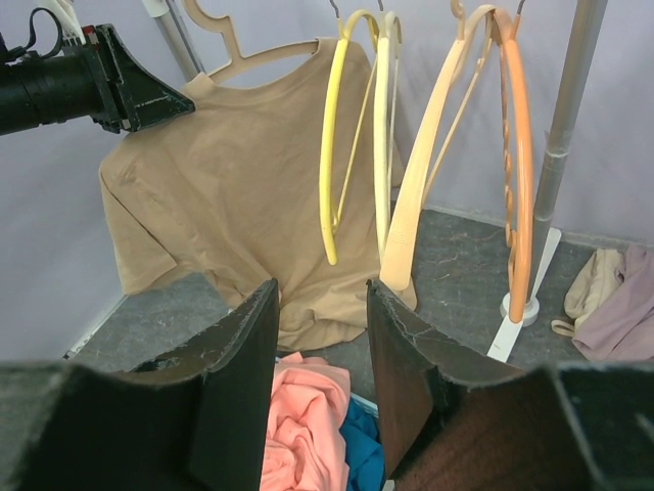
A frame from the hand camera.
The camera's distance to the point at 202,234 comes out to 23 in.
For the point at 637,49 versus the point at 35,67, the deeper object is the point at 637,49.
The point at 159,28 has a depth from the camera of 34 in.
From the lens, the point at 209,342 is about 3 in away.
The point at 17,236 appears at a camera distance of 29 in.
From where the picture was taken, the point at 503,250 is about 30 in away.
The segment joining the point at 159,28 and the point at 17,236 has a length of 20 in.
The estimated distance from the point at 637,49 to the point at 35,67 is 26 in.
